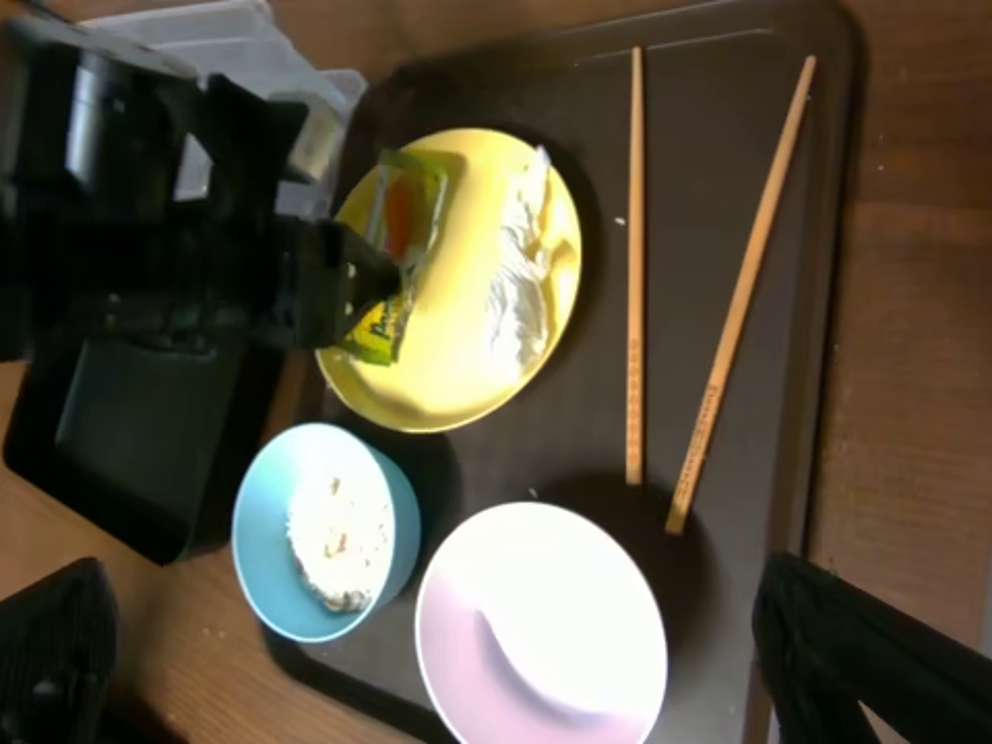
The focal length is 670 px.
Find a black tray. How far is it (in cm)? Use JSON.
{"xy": [540, 89], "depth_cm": 40.1}
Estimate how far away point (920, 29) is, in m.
0.30
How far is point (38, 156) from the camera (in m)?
0.24
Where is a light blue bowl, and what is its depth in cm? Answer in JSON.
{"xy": [315, 445], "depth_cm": 40.2}
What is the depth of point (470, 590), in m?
0.34
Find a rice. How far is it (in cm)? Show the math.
Position in the image: (337, 528)
Endpoints: (339, 478), (339, 610)
Size in the image = 610 - 478 = 132 px
Actual size ~ 7.8 cm
Distance from the camera = focal length * actual size / size in the image = 670 * 7.8 / 132 = 39.6 cm
